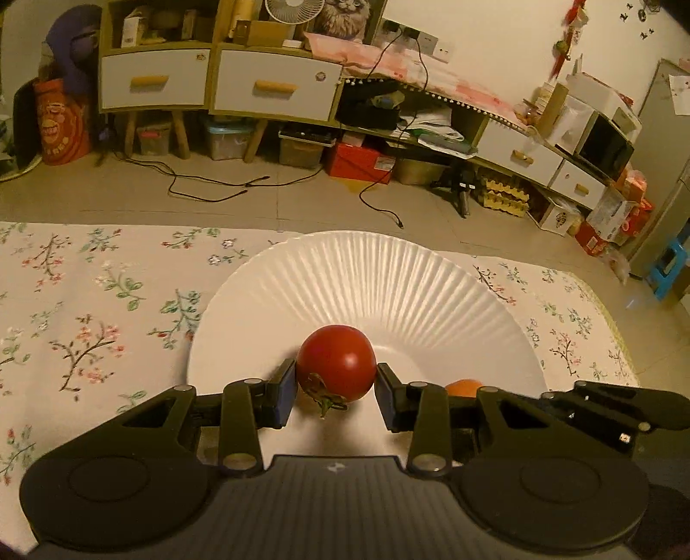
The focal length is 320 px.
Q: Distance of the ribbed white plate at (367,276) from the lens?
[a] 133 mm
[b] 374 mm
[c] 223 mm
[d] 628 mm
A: c
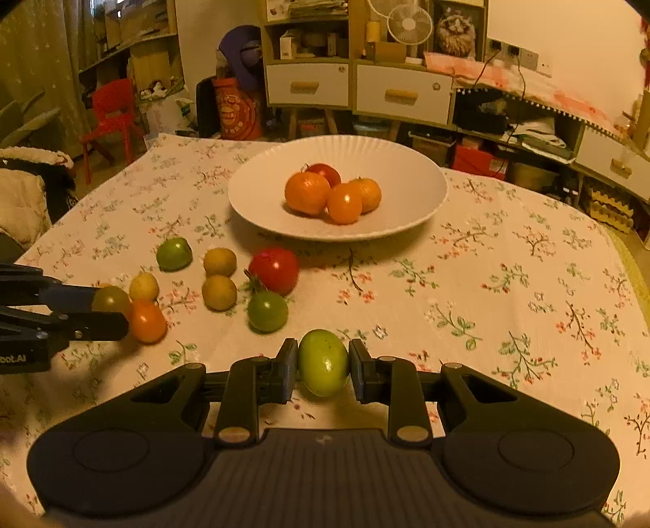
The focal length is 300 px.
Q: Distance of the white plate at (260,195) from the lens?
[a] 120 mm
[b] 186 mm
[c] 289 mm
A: c
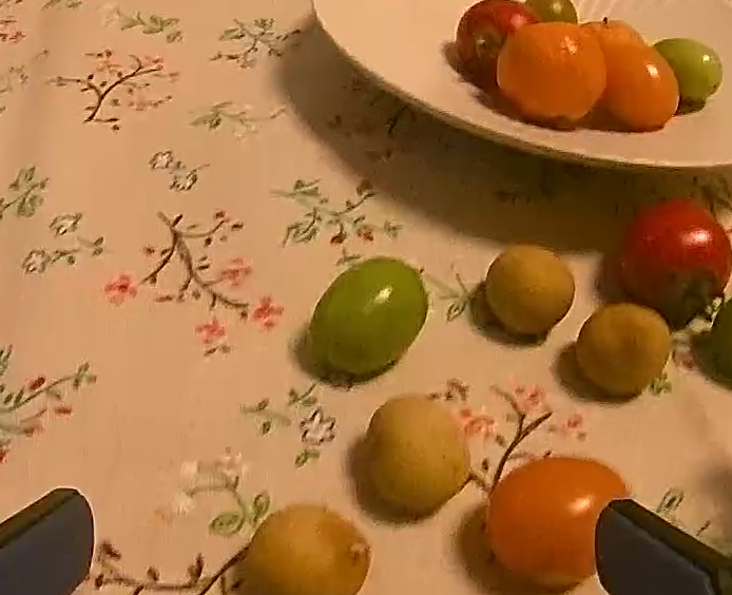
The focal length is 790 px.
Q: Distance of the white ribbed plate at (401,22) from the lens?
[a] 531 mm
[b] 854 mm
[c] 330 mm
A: c
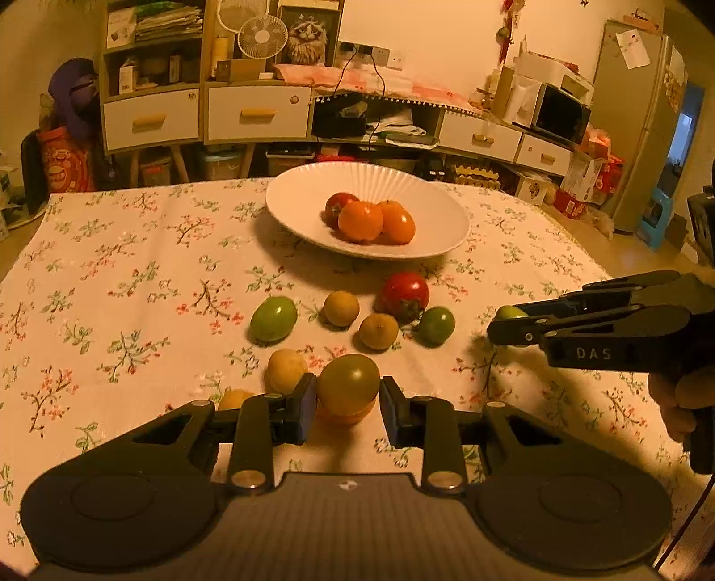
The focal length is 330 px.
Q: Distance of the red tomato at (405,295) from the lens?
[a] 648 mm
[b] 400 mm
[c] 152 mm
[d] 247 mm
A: d
